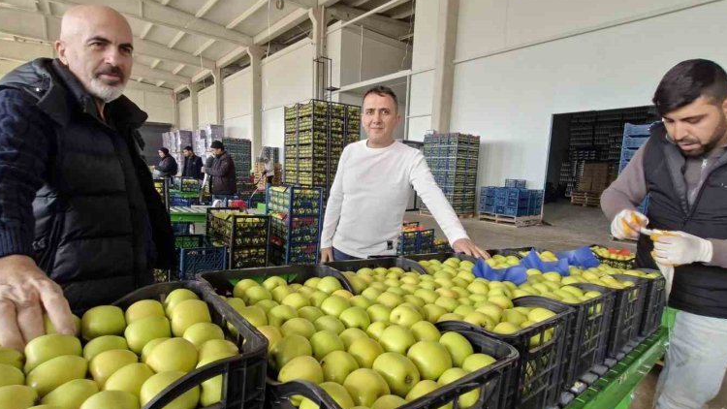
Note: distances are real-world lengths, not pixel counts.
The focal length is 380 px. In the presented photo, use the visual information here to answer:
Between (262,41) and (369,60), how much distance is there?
555 cm

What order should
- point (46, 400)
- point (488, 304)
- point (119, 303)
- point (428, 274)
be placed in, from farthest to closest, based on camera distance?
1. point (428, 274)
2. point (488, 304)
3. point (119, 303)
4. point (46, 400)

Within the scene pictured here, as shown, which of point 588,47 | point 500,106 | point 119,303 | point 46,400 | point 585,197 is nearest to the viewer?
point 46,400

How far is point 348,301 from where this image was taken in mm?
1183

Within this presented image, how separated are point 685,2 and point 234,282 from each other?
9.17 metres

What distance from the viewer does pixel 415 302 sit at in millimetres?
1244

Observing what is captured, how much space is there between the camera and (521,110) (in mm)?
9432

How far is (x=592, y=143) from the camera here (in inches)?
531

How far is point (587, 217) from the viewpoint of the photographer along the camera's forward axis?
10.3 meters

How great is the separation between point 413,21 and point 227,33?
7611 mm

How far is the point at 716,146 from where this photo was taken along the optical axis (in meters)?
1.64

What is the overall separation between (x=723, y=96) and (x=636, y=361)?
1058mm

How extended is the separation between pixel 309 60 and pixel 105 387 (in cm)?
1501

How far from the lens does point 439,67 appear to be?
34.6ft

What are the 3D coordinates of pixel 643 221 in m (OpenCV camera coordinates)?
(1.26, 0.08, 1.72)

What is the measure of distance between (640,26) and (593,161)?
22.0ft

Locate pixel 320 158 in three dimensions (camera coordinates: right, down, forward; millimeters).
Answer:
(-1077, -1120, 9271)

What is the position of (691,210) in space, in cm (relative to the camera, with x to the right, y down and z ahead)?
(145, 3, 171)

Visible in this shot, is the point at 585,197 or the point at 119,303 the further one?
the point at 585,197

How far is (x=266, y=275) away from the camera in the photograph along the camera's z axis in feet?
4.62

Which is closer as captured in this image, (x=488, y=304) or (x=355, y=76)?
(x=488, y=304)

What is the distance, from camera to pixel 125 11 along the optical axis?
40.4 feet
